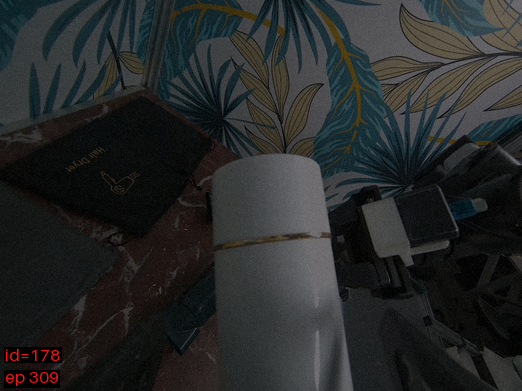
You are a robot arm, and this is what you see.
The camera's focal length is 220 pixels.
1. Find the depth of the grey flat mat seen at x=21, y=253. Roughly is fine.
It's 0.35 m away.
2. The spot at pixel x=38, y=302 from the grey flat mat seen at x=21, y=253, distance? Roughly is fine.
Straight line: 0.08 m.
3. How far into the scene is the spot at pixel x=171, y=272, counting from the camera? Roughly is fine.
It's roughly 0.44 m from the lens.
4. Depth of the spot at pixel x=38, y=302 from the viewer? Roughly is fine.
About 0.33 m from the camera.
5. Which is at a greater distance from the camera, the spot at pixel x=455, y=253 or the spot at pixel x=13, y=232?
That's the spot at pixel x=13, y=232.
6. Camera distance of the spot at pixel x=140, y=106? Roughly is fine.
The depth is 0.66 m.
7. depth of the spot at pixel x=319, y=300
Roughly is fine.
Looks like 0.10 m.
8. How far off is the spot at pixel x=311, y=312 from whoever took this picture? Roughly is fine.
0.09 m or so.
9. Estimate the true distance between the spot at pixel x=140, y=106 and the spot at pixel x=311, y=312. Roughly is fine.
The distance is about 0.73 m.
